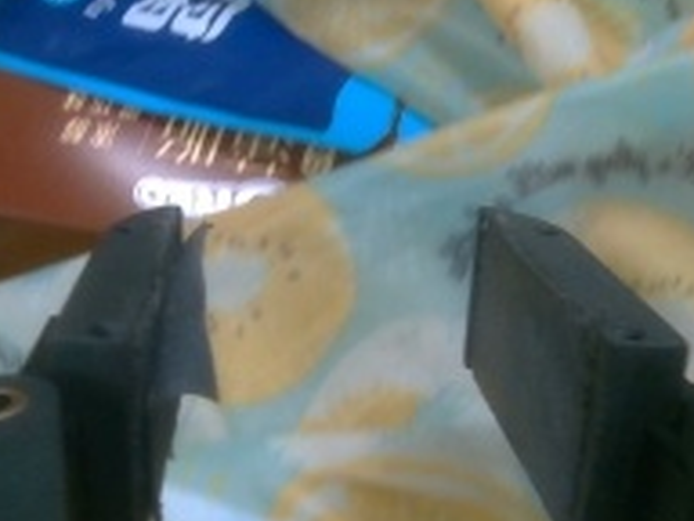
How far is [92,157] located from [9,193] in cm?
2.2

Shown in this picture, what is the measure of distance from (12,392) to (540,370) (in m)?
0.054

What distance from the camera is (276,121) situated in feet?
0.645

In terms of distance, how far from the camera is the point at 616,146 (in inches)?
4.91

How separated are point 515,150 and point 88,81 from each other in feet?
0.416

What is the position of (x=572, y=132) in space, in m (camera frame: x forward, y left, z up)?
(0.123, -0.034, 0.020)

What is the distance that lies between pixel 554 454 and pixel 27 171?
0.495 feet

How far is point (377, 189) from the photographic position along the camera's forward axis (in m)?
0.120

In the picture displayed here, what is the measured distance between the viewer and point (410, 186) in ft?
0.397

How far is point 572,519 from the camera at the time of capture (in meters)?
0.081

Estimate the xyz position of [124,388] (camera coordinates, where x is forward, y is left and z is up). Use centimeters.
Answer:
(7.2, 2.1, -1.2)

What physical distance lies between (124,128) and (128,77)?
17mm

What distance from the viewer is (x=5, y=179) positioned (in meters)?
0.188

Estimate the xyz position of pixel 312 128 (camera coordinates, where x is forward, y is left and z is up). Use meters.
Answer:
(0.196, 0.009, 0.033)

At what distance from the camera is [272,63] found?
0.206 m

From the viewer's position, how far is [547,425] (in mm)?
86

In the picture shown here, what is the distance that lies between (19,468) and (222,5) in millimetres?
179

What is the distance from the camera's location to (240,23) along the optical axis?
0.211 m
